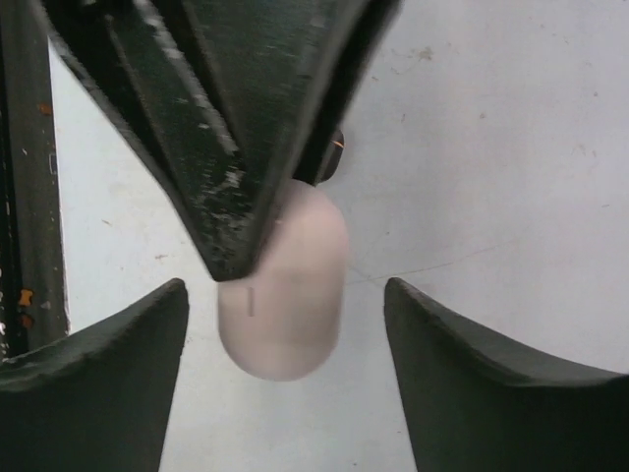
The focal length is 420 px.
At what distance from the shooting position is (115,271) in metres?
0.257

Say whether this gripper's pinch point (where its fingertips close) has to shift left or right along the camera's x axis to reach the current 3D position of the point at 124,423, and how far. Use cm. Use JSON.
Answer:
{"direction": "left", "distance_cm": 3.1}

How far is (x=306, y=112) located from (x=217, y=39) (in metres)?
0.022

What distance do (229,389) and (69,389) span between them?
0.770 ft

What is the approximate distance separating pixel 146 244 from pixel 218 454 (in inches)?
5.99

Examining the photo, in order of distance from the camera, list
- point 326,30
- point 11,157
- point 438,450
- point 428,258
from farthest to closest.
1. point 428,258
2. point 11,157
3. point 438,450
4. point 326,30

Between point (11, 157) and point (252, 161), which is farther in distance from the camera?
point (11, 157)

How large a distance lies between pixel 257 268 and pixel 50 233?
7.72 inches

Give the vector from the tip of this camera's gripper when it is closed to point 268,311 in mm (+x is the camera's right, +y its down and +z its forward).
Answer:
(-2, 3, -28)

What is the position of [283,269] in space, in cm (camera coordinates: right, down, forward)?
(-0.9, 0.9, 11.5)

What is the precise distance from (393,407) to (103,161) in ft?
0.906

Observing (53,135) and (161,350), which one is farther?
(53,135)

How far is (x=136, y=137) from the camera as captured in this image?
97 mm

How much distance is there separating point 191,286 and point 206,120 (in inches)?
7.96

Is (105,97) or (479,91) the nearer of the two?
(105,97)

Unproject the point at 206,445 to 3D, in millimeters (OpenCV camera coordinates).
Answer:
(-73, 143, 282)

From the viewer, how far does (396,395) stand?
33.6 cm

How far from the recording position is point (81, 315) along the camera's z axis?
251mm

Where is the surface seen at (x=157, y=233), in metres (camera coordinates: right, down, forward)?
(-0.101, -0.002, 0.266)

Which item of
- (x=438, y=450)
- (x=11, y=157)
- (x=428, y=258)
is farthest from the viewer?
(x=428, y=258)

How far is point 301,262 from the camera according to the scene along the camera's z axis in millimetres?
114

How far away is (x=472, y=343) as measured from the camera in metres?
0.088

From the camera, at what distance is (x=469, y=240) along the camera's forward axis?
358 mm

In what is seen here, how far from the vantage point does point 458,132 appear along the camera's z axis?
35.1 cm

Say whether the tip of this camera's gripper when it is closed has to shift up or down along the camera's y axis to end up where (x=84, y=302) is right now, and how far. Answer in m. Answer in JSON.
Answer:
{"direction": "down", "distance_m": 0.023}

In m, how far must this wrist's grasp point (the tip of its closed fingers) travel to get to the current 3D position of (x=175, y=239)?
0.146

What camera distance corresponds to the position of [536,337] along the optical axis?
0.389 m
